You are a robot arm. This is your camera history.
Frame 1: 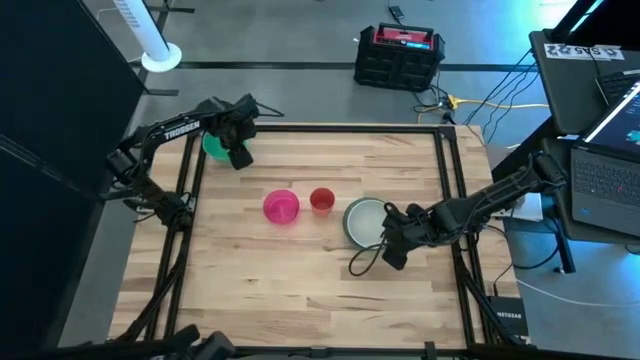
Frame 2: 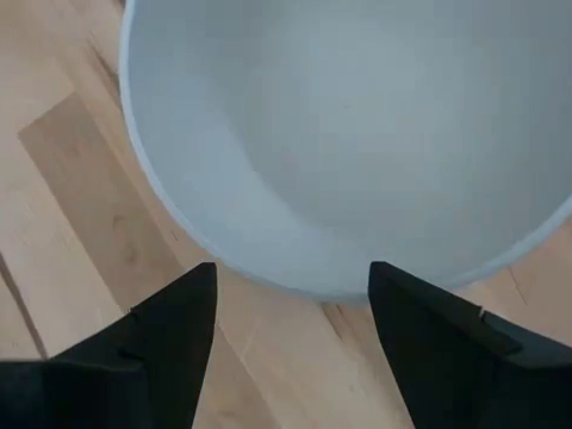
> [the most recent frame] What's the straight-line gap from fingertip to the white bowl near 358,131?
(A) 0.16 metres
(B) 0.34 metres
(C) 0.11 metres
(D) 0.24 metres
(C)
